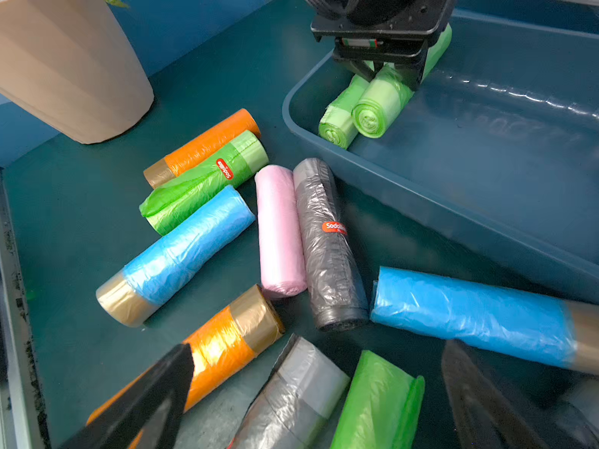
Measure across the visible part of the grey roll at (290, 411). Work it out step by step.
Actual span ≈ 4.6 cm
Edge pixels: (259, 393), (319, 429)
Apparent span = √((319 - 259)² + (429 - 393)²) = 70 px
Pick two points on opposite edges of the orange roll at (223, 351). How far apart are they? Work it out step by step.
Actual span ≈ 4.4 cm
Edge pixels: (203, 325), (238, 371)
Apparent span = √((238 - 203)² + (371 - 325)²) = 58 px
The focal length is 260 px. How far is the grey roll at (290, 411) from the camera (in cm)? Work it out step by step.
Distance from the camera = focal length × actual span / apparent span = 260 × 4.6 / 70 = 17.1 cm
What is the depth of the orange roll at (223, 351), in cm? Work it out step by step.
Distance from the camera = focal length × actual span / apparent span = 260 × 4.4 / 58 = 19.7 cm
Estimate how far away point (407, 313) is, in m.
0.19
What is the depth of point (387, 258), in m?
0.25
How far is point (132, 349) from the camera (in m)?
0.25
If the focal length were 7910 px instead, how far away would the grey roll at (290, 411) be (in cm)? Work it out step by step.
Distance from the camera = focal length × actual span / apparent span = 7910 × 4.6 / 70 = 519.8 cm
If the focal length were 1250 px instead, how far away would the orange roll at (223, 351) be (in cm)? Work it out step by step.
Distance from the camera = focal length × actual span / apparent span = 1250 × 4.4 / 58 = 94.8 cm
